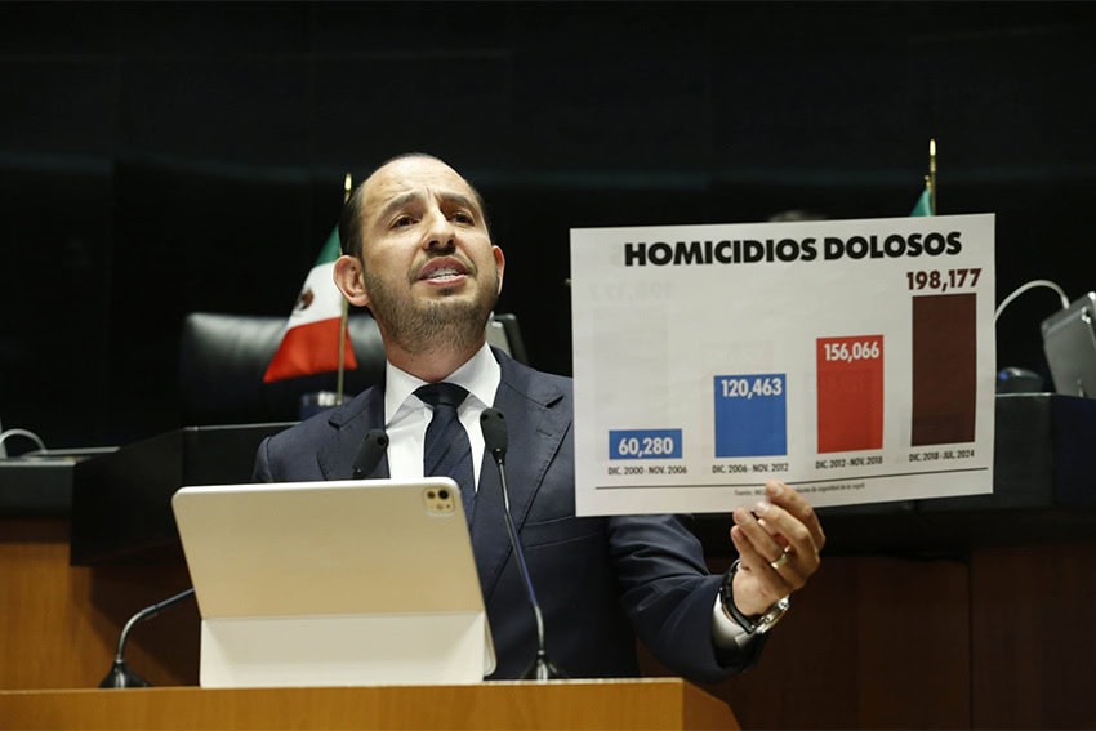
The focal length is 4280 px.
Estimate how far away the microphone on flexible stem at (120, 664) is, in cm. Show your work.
Edges: (191, 588), (100, 688)
Physical span ≈ 14.2 cm
Apparent span = √((191 − 100)² + (688 − 588)²) = 135 px
Distance from the camera = focal length × physical span / apparent span = 4280 × 14.2 / 135 = 450.2 cm
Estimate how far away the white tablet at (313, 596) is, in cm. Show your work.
Edges: (193, 588), (478, 580)
Physical span ≈ 27.8 cm
Apparent span = √((478 − 193)² + (588 − 580)²) = 285 px
Distance from the camera = focal length × physical span / apparent span = 4280 × 27.8 / 285 = 417.5 cm
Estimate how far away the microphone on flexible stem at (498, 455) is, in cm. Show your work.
Edges: (488, 408), (546, 680)
Physical span ≈ 28.3 cm
Apparent span = √((546 − 488)² + (680 − 408)²) = 278 px
Distance from the camera = focal length × physical span / apparent span = 4280 × 28.3 / 278 = 435.7 cm
